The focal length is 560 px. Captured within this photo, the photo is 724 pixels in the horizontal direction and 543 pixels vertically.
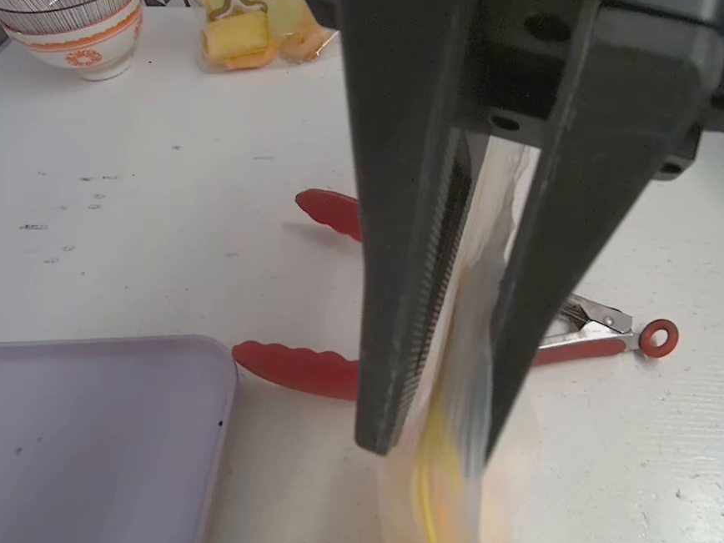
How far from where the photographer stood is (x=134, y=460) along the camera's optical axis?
0.305 metres

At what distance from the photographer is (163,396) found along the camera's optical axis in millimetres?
325

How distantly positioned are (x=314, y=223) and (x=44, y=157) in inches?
9.55

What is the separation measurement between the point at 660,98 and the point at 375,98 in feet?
0.139

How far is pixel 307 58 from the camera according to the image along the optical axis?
51.9 cm

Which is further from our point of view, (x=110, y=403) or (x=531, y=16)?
(x=110, y=403)

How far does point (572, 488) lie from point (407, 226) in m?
0.226

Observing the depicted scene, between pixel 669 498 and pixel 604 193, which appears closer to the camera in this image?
pixel 604 193

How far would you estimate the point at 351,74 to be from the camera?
0.090 m

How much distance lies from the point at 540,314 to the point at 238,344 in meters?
0.247

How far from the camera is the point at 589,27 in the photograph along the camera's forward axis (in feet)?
0.256

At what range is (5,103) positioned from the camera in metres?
0.535

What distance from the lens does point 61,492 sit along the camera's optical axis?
0.988 ft

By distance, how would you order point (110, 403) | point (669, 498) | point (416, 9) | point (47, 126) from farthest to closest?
1. point (47, 126)
2. point (110, 403)
3. point (669, 498)
4. point (416, 9)

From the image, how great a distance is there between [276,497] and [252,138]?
275mm

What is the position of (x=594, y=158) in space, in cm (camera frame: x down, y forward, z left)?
(-1.6, 8.3, -3.6)

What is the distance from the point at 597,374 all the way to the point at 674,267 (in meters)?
0.094

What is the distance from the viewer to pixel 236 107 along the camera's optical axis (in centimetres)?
49.0

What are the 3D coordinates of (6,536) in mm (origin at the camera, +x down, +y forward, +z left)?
(121, 291, 172)

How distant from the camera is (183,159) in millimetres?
454

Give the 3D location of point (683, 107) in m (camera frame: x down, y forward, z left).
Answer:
(-0.022, 0.077, -0.047)

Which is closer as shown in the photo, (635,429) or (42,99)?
(635,429)

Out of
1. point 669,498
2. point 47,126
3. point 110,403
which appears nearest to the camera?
point 669,498
